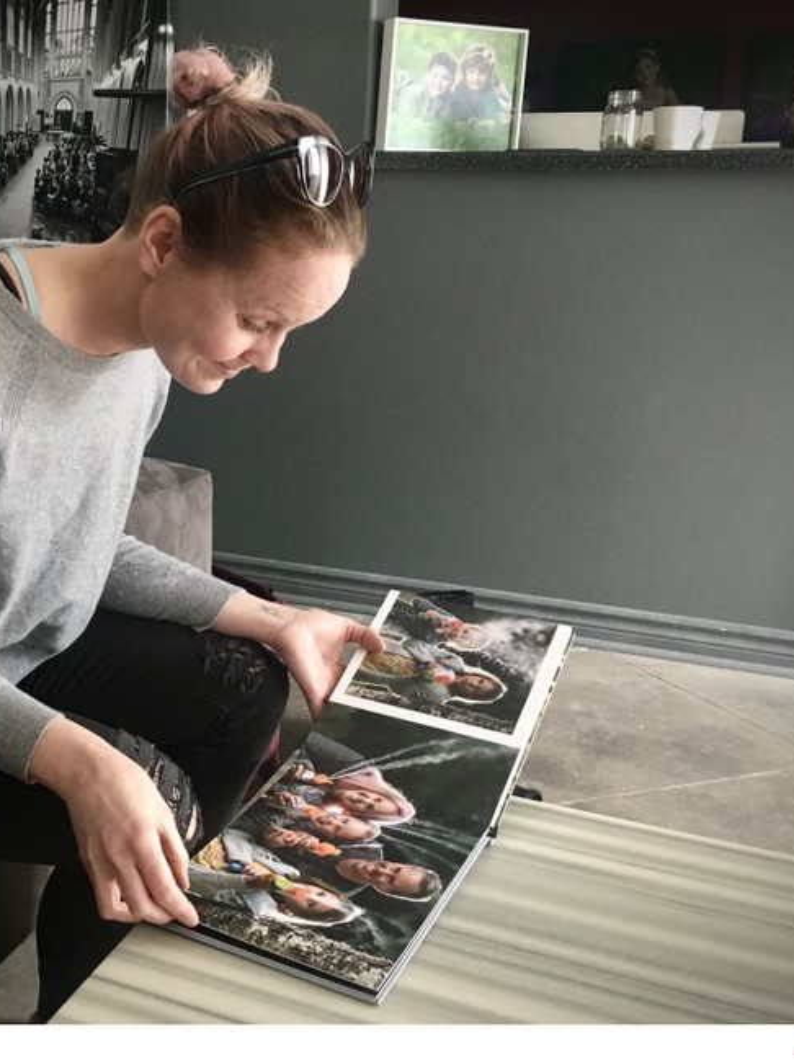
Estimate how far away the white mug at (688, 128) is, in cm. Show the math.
Edges: (653, 126), (715, 126)
True span ≈ 12.1 cm
Span in pixels = 715 − 653 = 62 px
Focal length ≈ 1240 px
Depth = focal length × true span ÷ span in pixels = 1240 × 12.1 ÷ 62 = 242.0 cm
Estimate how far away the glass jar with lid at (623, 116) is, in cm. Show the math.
Edges: (624, 89), (618, 151)
True span ≈ 12.4 cm
Span in pixels = √((624 − 618)² + (151 − 89)²) = 62 px
Depth = focal length × true span ÷ span in pixels = 1240 × 12.4 ÷ 62 = 248.0 cm
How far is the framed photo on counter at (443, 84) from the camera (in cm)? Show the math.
Edges: (379, 82), (525, 82)
True span ≈ 29.6 cm
Span in pixels = 525 − 379 = 146 px
Depth = focal length × true span ÷ span in pixels = 1240 × 29.6 ÷ 146 = 251.4 cm
